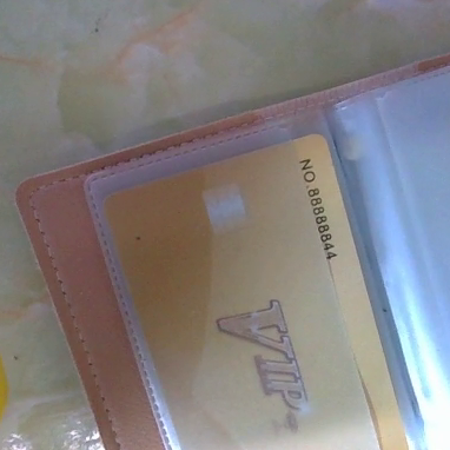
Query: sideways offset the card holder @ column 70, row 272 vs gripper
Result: That's 1.5 inches left.
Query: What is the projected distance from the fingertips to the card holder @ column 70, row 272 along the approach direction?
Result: The card holder @ column 70, row 272: 0.7 inches.
